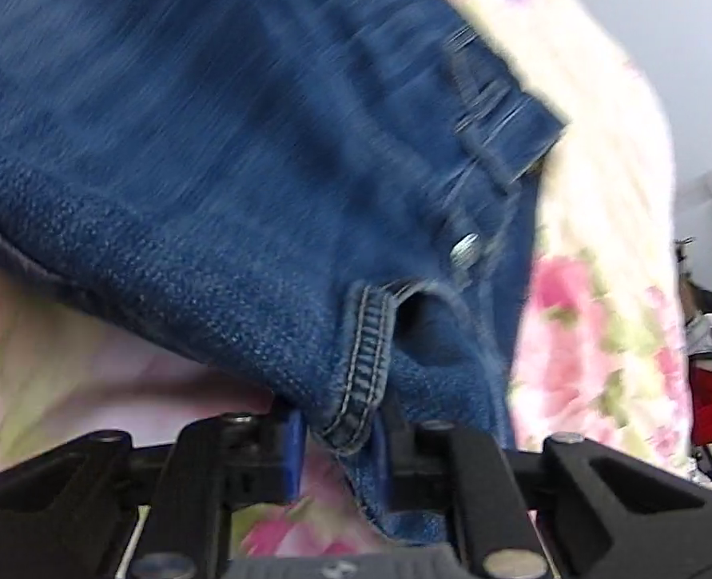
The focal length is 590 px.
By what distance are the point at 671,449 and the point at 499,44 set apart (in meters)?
0.364

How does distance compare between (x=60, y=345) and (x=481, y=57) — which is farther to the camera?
(x=481, y=57)

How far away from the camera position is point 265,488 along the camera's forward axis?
9.2 cm

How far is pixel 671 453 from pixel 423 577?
16.98 inches

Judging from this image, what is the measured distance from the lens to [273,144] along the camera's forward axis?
0.223m

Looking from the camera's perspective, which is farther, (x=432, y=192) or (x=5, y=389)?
(x=432, y=192)

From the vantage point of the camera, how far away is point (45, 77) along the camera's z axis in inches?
7.10

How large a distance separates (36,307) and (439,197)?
8.25 inches

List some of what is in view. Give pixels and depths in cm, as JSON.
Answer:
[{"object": "metal button", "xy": [465, 249], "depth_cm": 30.8}, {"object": "jeans", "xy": [93, 51], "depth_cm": 19.5}]

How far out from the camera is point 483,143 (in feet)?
1.180

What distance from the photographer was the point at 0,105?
15.8cm

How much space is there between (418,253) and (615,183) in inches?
15.12

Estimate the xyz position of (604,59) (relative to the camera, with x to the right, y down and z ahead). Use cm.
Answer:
(34.8, -31.5, 73.9)

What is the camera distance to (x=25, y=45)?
0.177 m

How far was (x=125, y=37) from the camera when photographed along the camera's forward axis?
0.202 metres

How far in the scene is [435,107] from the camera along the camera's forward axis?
0.341 meters

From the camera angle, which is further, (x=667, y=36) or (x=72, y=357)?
(x=667, y=36)

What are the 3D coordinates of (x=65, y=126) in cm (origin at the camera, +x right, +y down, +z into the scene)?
(-9.6, -5.3, 17.7)
